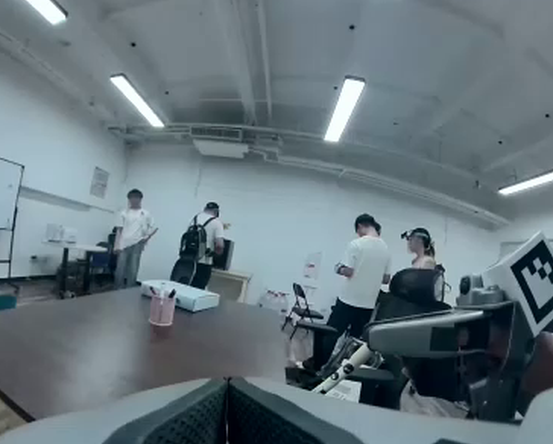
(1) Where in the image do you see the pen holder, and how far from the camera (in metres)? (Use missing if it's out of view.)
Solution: <163, 309>, 0.65 m
